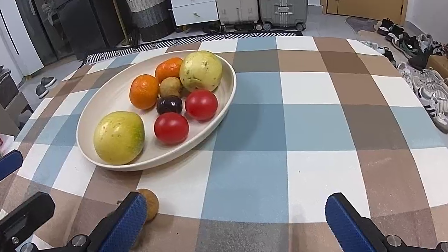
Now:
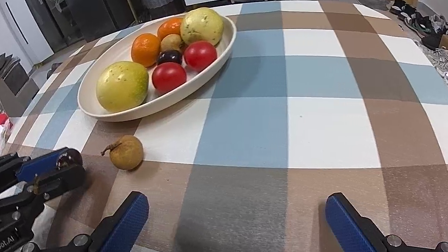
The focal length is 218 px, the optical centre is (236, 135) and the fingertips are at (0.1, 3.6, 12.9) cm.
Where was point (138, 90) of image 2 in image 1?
[133, 142]
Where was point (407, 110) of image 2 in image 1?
[397, 159]
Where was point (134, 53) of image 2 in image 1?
[133, 96]
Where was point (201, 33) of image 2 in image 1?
[201, 80]
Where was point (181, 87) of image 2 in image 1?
[184, 143]
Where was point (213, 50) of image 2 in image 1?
[214, 99]
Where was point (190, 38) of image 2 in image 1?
[190, 84]
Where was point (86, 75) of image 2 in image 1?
[83, 110]
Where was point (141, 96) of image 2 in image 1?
[138, 147]
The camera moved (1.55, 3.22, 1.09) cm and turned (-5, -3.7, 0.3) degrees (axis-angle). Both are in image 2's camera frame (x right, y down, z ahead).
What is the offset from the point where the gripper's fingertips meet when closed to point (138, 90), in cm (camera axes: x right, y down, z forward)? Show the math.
In image 1: (133, 142)
Lens distortion: too large to triangulate
Estimated depth ~ 19.3 cm
Right of the camera ~ -9.6 cm
Down from the camera ~ -4.4 cm
Offset = (right, down, depth) - fingertips = (-9.6, -4.4, 19.3) - (0.1, 3.6, 12.9) = (-9.7, -8.0, 6.4) cm
Would the fingertips close on that exact spot? no
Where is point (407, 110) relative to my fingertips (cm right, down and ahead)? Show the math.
In image 1: (397, 159)
Lens distortion: too large to triangulate
Estimated depth ~ 16.1 cm
Right of the camera ~ 16.5 cm
Down from the camera ~ -2.4 cm
Offset = (right, down, depth) - fingertips = (16.5, -2.4, 16.1) - (0.1, 3.6, 12.9) = (16.4, -6.0, 3.2) cm
Would the fingertips close on that exact spot? no
